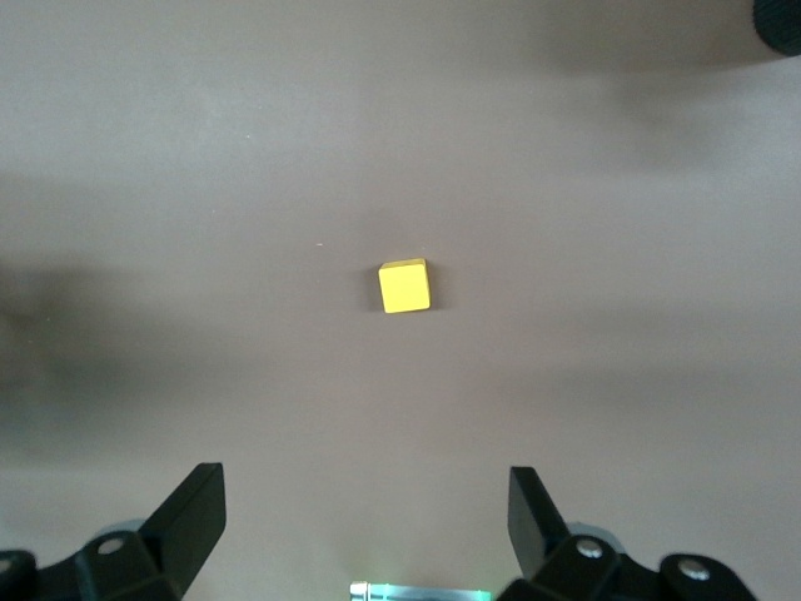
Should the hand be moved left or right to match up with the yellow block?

right

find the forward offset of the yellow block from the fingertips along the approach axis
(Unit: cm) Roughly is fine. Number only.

37

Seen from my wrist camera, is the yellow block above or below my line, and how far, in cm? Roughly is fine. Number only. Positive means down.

-4

